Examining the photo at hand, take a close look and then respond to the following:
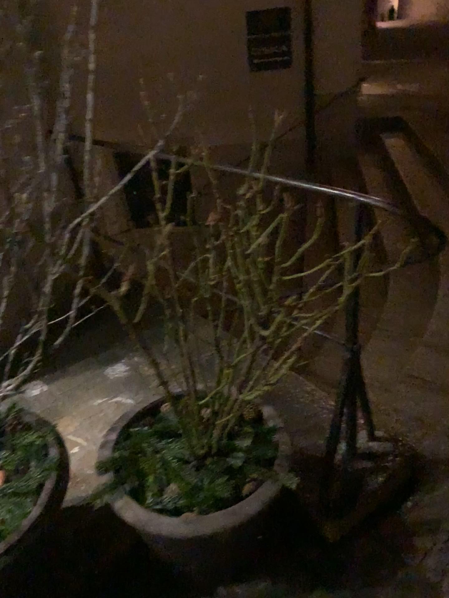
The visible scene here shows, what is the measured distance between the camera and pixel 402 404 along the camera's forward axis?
7.25ft

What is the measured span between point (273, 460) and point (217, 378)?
27cm

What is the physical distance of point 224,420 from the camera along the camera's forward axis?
1236 millimetres

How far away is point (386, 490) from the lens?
1.57 m

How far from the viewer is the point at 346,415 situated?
162 centimetres

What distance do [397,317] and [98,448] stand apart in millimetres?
2081

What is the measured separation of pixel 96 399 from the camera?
2.00 metres

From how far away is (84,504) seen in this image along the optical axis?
1.23 metres

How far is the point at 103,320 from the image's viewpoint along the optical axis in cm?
248

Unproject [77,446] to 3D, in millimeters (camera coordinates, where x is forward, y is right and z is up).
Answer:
(1511, -444, -466)

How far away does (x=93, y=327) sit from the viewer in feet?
7.99

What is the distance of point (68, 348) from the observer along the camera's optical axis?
2291 millimetres

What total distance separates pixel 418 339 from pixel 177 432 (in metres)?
1.76

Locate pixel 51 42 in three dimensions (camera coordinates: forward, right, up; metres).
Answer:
(1.00, -0.35, 0.50)

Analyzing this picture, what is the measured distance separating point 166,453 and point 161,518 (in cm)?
17

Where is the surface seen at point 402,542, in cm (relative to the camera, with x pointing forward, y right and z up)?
(145, 52, -73)
